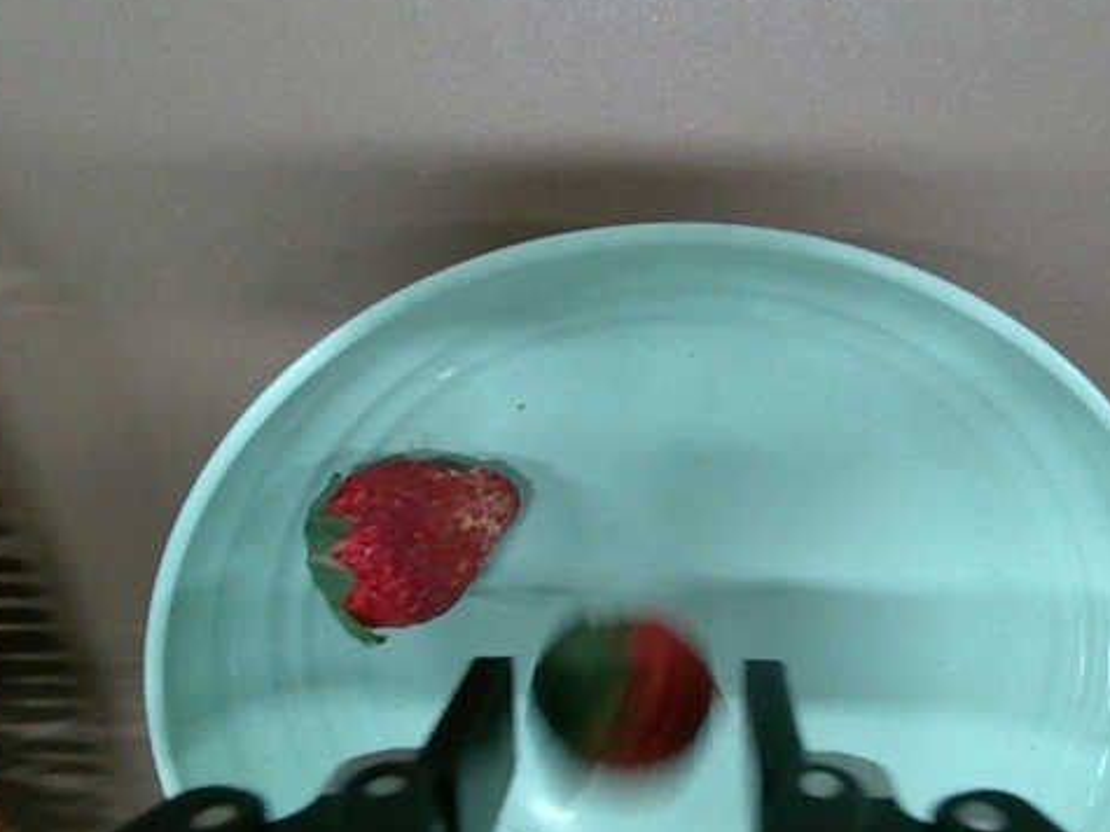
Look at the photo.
Query: Taking the small red strawberry seen at <403, 531> as the reference point, is the pale mint-green plate seen at <781, 440> to the right or to the left in the picture?
Result: right
Query: Does the width of the small red strawberry seen at <403, 531> exceed 0.02m?
Result: yes
